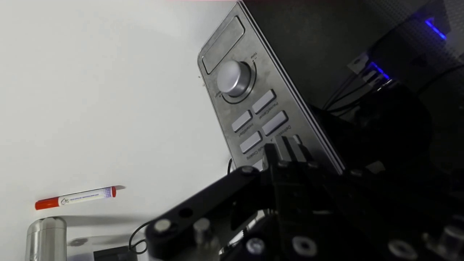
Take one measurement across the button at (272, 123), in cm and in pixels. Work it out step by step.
Real size ≈ 2.2 cm
Edge pixels: (264, 131), (285, 114)
Size in the image = √((285 − 264)² + (131 − 114)²) = 27 px
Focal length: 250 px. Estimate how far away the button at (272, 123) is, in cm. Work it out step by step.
Distance = focal length × real size ÷ size in the image = 250 × 2.2 ÷ 27 = 20.4 cm
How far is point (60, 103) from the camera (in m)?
0.295
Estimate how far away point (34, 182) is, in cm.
41.4
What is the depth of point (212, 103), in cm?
24.7
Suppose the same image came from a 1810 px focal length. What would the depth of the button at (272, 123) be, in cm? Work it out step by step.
Distance = focal length × real size ÷ size in the image = 1810 × 2.2 ÷ 27 = 147.5 cm
